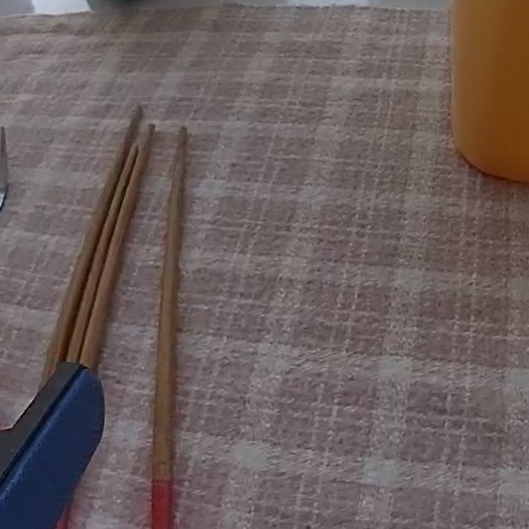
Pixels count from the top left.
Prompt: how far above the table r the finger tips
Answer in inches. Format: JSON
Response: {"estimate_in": 3.4}

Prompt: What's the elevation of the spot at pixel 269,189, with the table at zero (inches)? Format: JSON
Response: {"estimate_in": 0.0}

